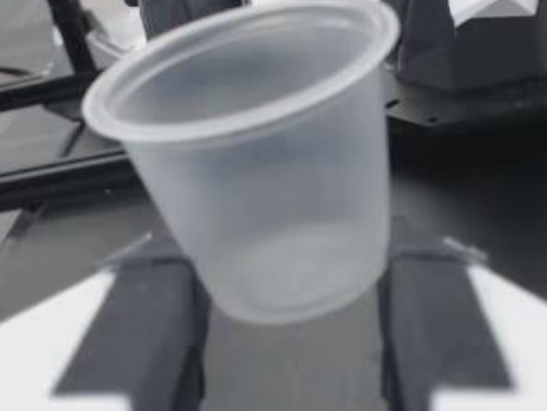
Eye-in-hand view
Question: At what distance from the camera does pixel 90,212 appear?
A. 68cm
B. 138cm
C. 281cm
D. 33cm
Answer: A

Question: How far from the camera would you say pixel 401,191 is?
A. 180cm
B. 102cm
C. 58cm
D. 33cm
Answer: C

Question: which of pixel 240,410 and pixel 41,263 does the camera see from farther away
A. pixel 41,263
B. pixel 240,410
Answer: A

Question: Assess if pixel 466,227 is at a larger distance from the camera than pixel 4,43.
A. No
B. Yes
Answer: A

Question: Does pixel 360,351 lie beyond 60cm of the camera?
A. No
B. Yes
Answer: A

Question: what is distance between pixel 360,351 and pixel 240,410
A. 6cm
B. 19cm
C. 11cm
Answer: A

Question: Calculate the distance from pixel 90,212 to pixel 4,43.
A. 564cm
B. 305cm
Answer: B

